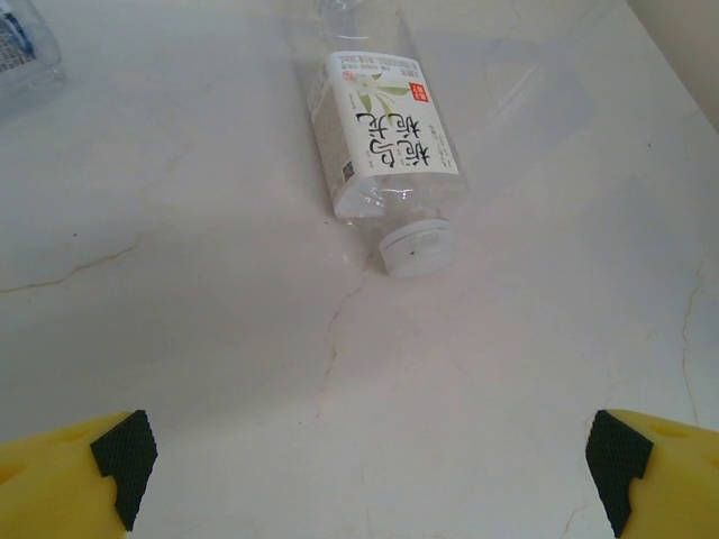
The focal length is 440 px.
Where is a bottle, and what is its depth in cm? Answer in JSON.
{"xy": [388, 154], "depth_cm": 22.5}
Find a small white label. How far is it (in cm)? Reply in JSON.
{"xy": [383, 115], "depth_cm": 23.4}
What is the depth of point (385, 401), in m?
0.22
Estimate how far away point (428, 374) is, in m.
0.24
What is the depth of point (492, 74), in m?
0.38
